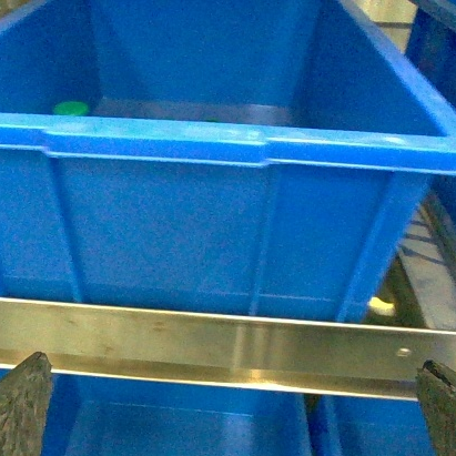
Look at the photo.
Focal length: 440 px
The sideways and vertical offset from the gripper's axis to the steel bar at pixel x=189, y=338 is 8mm left and 126mm down.
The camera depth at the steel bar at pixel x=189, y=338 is 310mm.
